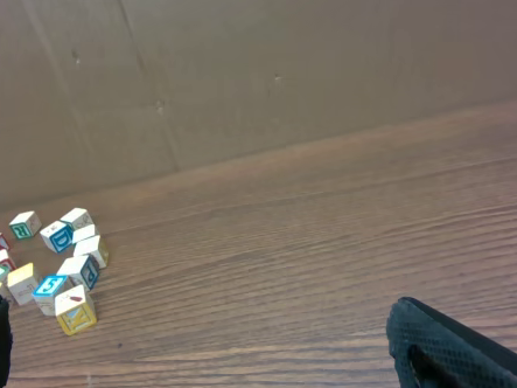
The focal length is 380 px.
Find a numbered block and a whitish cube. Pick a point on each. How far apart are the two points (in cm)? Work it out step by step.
Numbered block: pixel (56, 283), depth: about 40.5 cm
Whitish cube: pixel (22, 278), depth: about 43.3 cm
Gap across the image: about 5.0 cm
Depth gap = 43.3 - 40.5 = 2.8 cm
Distance = sqrt(gap across the image^2 + depth gap^2) = sqrt(5.0^2 + 2.8^2) = 5.7 cm
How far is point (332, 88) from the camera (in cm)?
57.1
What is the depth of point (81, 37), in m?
0.577
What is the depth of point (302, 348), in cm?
28.6
